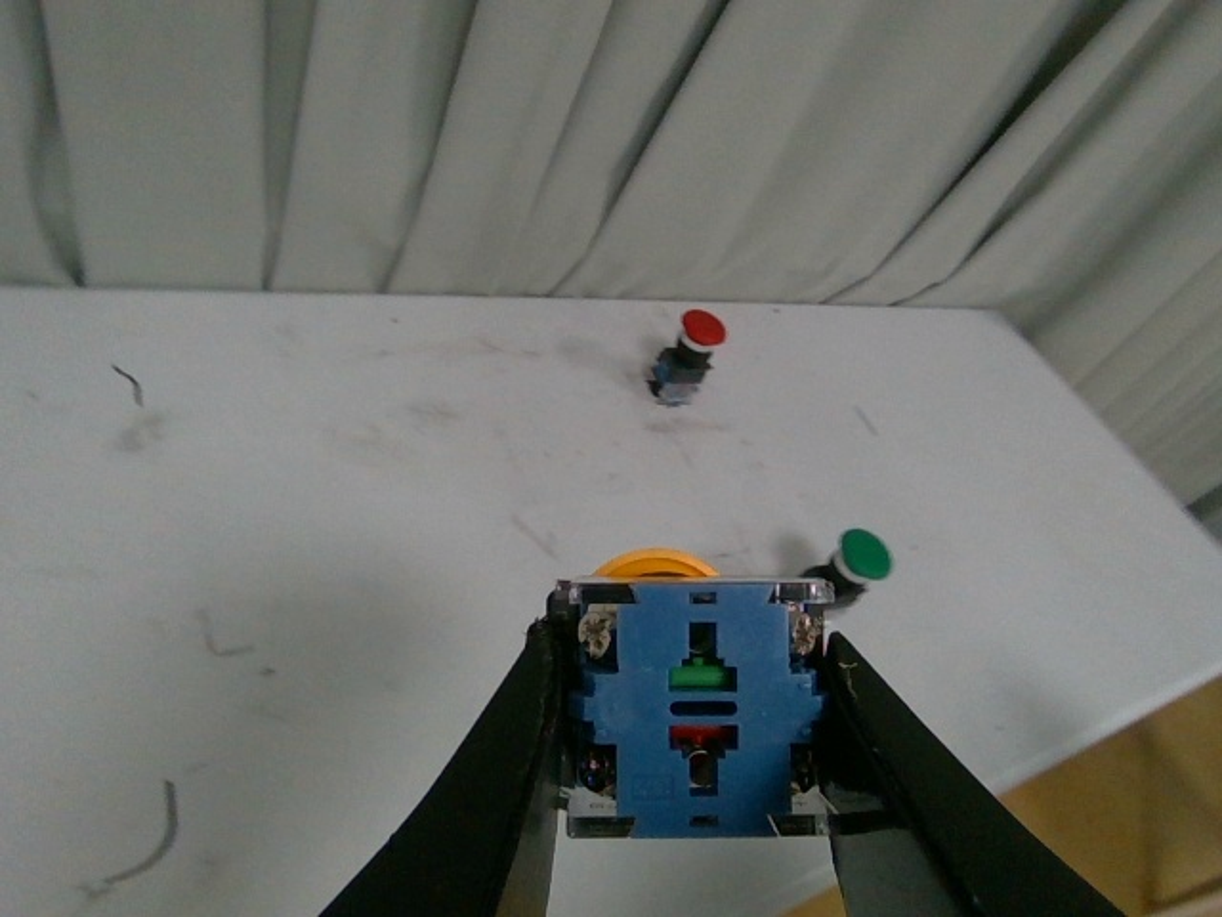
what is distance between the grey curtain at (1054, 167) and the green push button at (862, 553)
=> 19.3 inches.
